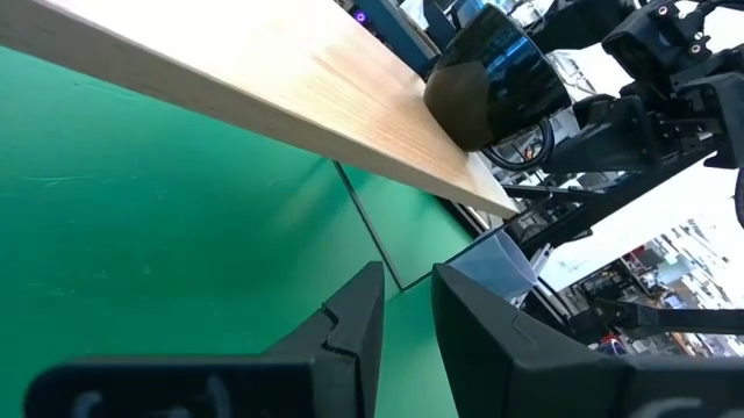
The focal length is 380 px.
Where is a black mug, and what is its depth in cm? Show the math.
Position in the image: (494, 91)
Opposite edges: (452, 42), (524, 129)
Span in the image = √((524 − 452)² + (129 − 42)²) = 113 px
Physical span ≈ 9.3 cm
Distance = focal length × physical span ÷ span in the image = 380 × 9.3 ÷ 113 = 31.3 cm
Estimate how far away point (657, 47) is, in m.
0.278
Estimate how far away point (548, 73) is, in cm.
27.1
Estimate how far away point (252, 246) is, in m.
0.276
